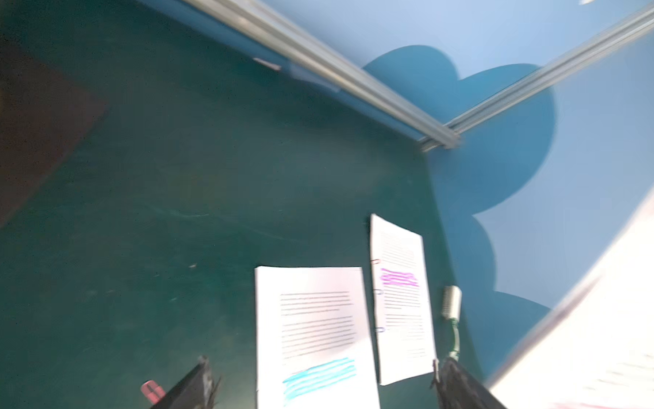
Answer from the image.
Input: Pixel (77, 49) and pixel (419, 298): how much farther off is the second one?
Output: 11.3 inches
Input: Does pixel (104, 294) appear closer to the camera than pixel (496, 132) in this picture?
Output: Yes
Input: I'd like the distance from the camera to pixel (293, 373).
Output: 12.0 inches
Input: How much distance lies between pixel (293, 373) and pixel (547, 211), point to point?
Output: 27.4 inches
